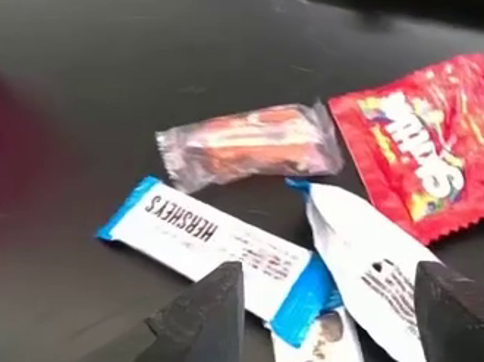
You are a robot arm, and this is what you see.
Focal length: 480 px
Question: Give the straight-line distance between the red packets located at x=443, y=141 and the tool tip. In cm, please. Number only.
Answer: 11.0

Question: From this vantage point, how far off is the blue-and-white bars located at x=216, y=238? In cm, please. Number only.
Answer: 17.8

Question: Is the blue-and-white bars located at x=216, y=238 leftward or rightward of the gripper?
Answer: left

